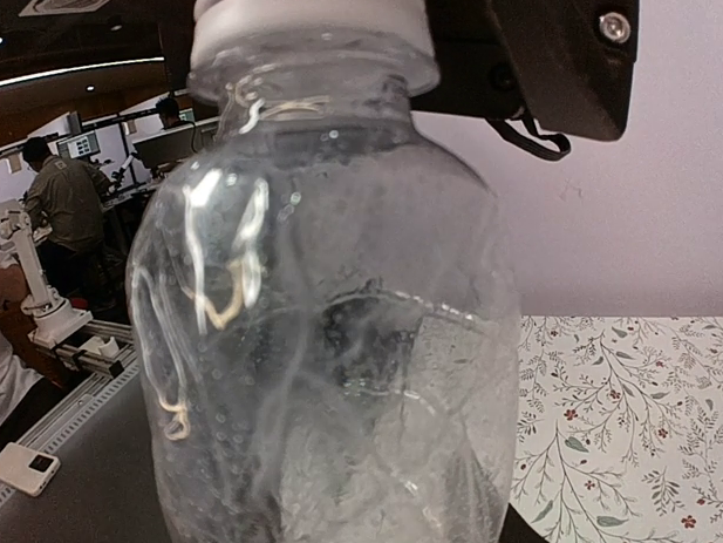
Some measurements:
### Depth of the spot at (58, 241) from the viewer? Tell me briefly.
About 2.066 m from the camera.

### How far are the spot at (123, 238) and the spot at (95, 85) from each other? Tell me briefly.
Close to 2.584 m.

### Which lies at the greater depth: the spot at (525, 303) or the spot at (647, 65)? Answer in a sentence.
The spot at (525, 303) lies farther out.

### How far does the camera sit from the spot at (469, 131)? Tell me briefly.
0.608 m or so.

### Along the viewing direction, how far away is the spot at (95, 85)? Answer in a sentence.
It's roughly 3.850 m from the lens.

